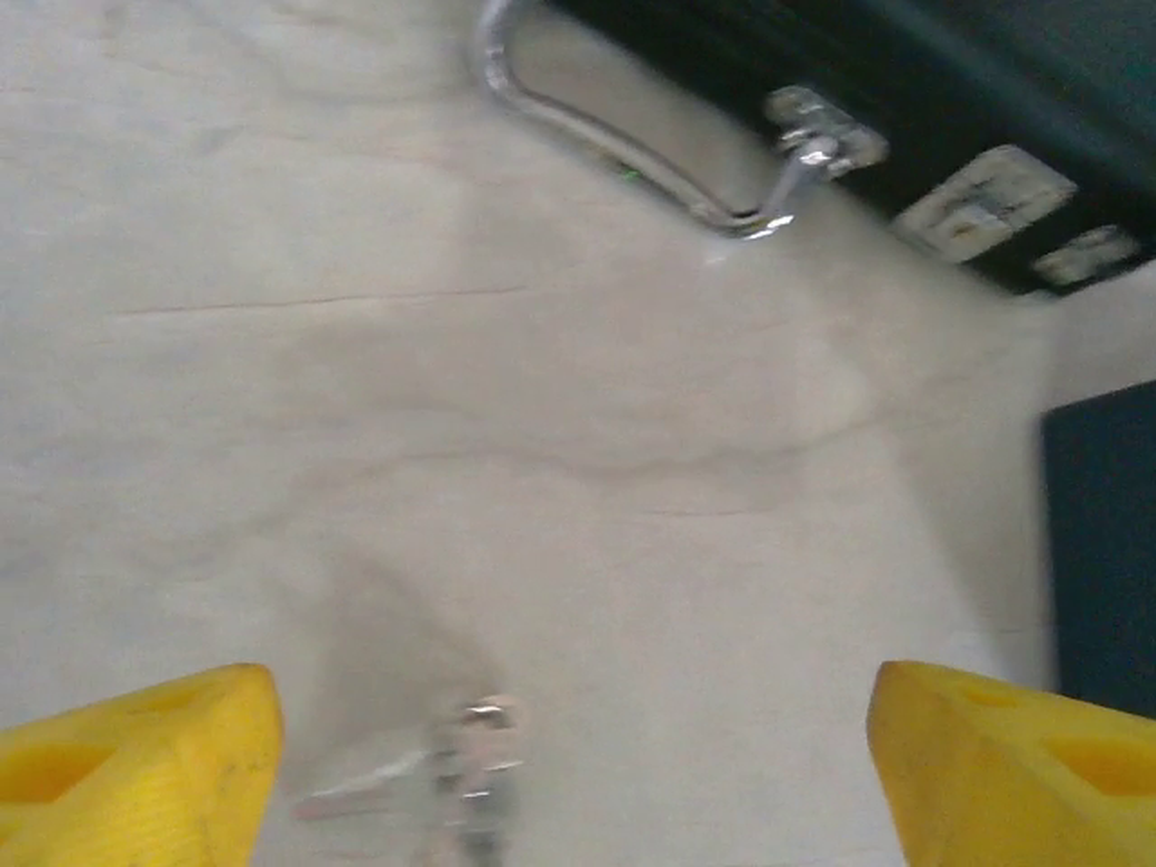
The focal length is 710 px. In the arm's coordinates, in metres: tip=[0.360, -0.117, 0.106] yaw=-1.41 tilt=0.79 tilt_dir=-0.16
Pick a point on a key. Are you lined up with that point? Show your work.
Key: at (461, 777)
Going straight down, the gripper lands at: (467, 677)
Error right in the image ≈ -0.001 m
Error up in the image ≈ -0.023 m
Image right, in the arm's axes = (cos(yaw), sin(yaw)) = (cos(-1.41), sin(-1.41)) = (0.160, -0.987)
Image up, in the arm's axes = (-sin(yaw), cos(yaw)) = (0.987, 0.160)
Move = error right × image right + error up × image up = -0.001 × (0.160, -0.987) + (-0.023) × (0.987, 0.160) = (-0.023, -0.003) m
New position = tip + move = (0.360, -0.117) + (-0.023, -0.003) = (0.337, -0.120) m
Distance to move = √((-0.023)² + (-0.003)²) = 0.023 m
Lined up (within 0.02 m)? 0.023 ≥ 0.02, so no
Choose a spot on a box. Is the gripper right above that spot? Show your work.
Box: at (1102, 542)
Going straight down, the gripper lands at: (467, 677)
Error right in the image ≈ 0.177 m
Error up in the image ≈ 0.033 m
Image right, in the arm's axes = (cos(yaw), sin(yaw)) = (cos(-1.41), sin(-1.41)) = (0.160, -0.987)
Image up, in the arm's axes = (-sin(yaw), cos(yaw)) = (0.987, 0.160)
Move = error right × image right + error up × image up = 0.177 × (0.160, -0.987) + 0.033 × (0.987, 0.160) = (0.061, -0.169) m
New position = tip + move = (0.360, -0.117) + (0.061, -0.169) = (0.421, -0.286) m
Distance to move = √(0.061² + (-0.169)²) = 0.180 m
Lined up (within 0.02 m)? 0.180 ≥ 0.02, so no
